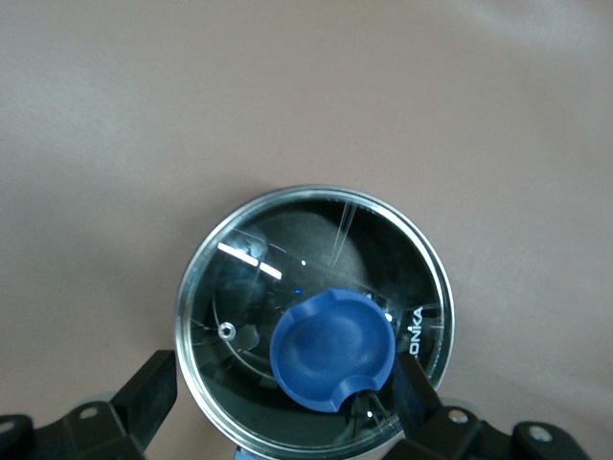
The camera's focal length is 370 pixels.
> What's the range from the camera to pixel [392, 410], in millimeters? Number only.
224
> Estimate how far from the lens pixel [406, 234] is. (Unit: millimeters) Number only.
228
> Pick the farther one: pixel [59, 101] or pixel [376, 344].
pixel [59, 101]
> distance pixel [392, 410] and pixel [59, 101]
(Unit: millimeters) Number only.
332
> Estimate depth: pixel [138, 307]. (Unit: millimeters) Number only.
298
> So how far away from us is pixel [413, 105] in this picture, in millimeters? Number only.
319
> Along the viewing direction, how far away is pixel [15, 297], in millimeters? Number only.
288
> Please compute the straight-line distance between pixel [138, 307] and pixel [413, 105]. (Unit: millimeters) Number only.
284
